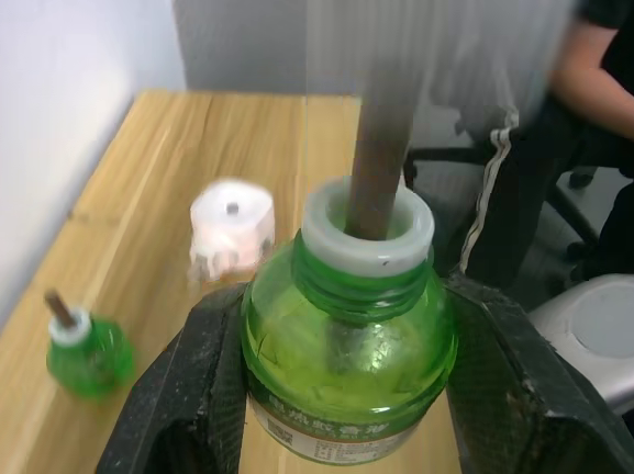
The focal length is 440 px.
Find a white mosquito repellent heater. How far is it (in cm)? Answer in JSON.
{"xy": [231, 224], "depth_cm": 30.9}
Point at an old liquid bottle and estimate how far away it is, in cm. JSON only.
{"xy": [87, 353], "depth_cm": 24.8}
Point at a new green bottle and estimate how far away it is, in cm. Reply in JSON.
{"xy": [342, 372], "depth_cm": 7.2}
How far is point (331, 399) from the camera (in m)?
0.072
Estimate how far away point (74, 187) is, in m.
0.389
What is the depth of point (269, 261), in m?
0.086
